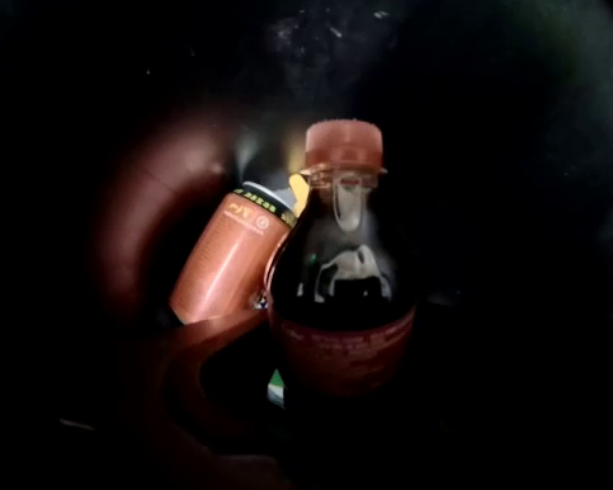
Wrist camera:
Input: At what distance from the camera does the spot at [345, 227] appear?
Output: That's 0.065 m.
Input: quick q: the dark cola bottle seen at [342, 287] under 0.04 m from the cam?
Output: nope
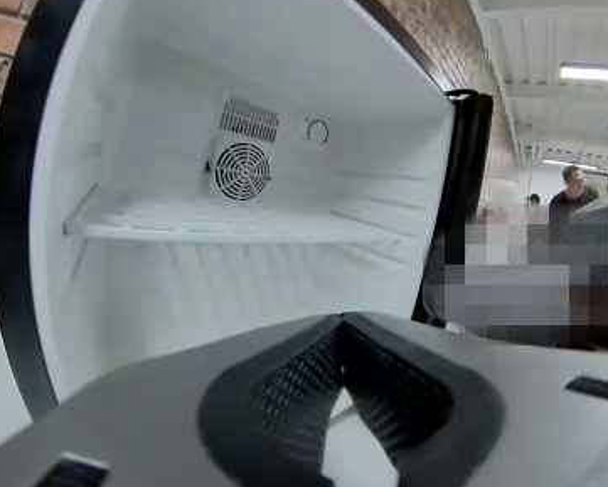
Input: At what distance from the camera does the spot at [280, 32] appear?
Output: That's 0.177 m.
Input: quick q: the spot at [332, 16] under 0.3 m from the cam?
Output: yep
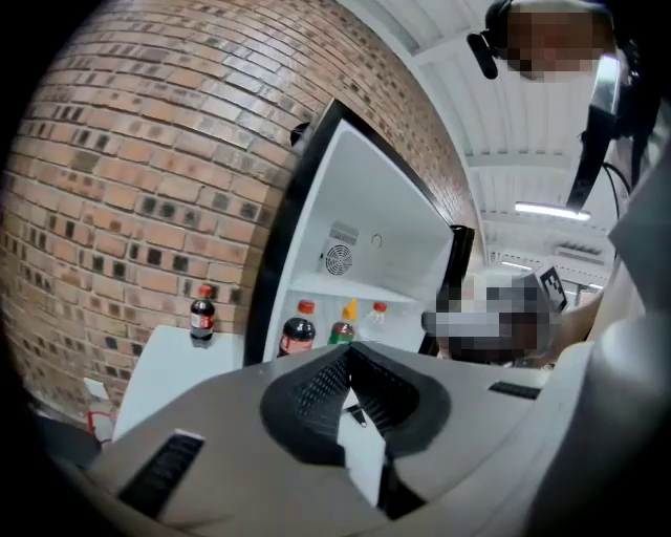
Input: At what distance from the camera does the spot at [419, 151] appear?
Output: That's 0.791 m.
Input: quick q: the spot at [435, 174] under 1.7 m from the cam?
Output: yep
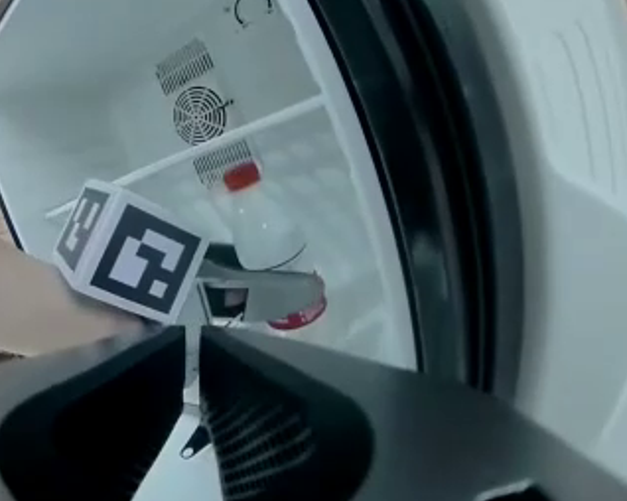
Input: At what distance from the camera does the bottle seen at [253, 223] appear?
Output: That's 0.248 m.
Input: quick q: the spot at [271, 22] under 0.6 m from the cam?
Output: yep
